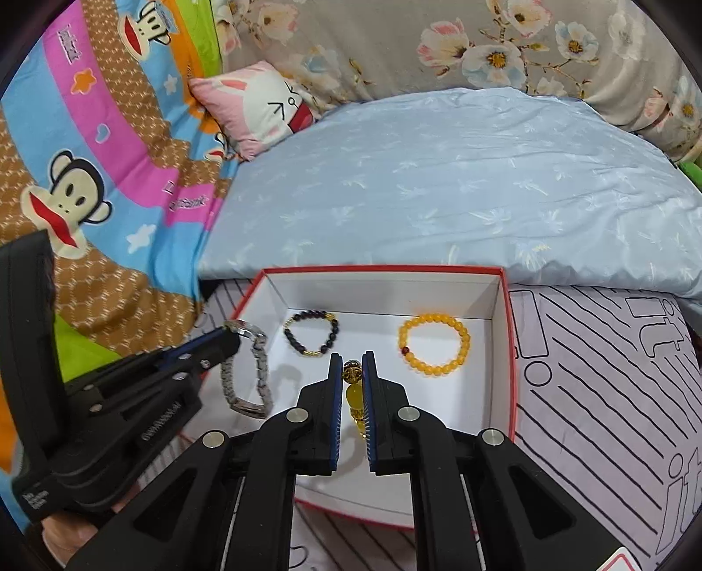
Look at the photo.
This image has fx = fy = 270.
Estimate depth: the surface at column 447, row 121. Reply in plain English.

The distance between the lens and the surface at column 447, row 121 is 543 millimeters.

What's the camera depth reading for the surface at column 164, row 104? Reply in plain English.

The z-distance from the camera to the surface at column 164, row 104 is 429 millimeters.

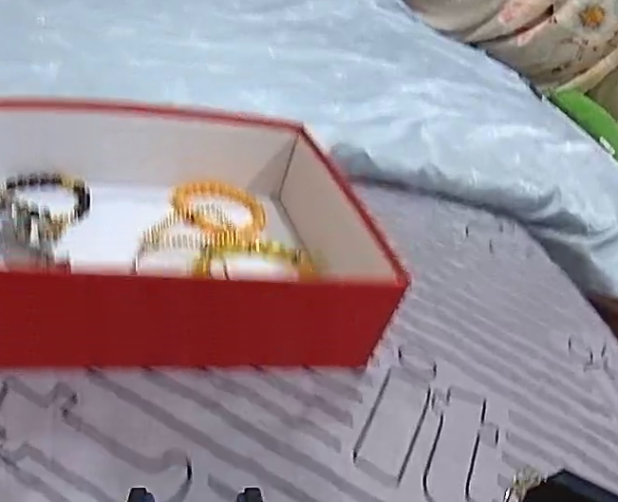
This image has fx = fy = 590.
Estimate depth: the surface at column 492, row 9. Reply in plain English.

The distance between the lens and the surface at column 492, row 9 is 1234 millimeters.

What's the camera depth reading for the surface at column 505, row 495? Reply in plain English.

The z-distance from the camera to the surface at column 505, row 495 is 289 millimeters.

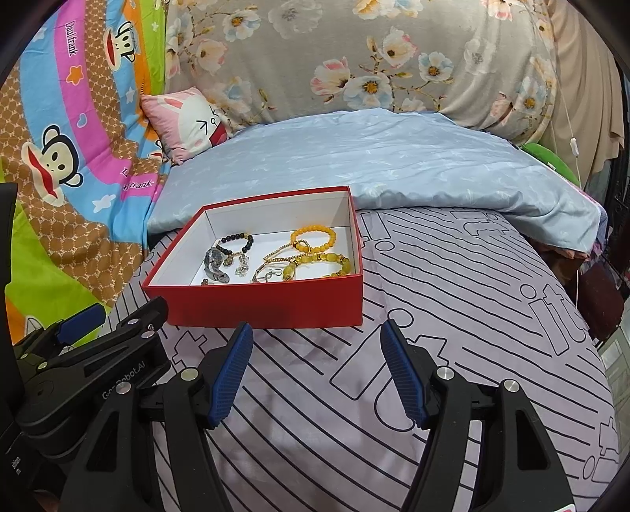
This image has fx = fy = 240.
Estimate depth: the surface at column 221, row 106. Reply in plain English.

The distance between the lens and the surface at column 221, row 106 is 906 millimeters.

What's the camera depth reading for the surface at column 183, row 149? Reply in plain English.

The z-distance from the camera to the surface at column 183, row 149 is 747 millimeters.

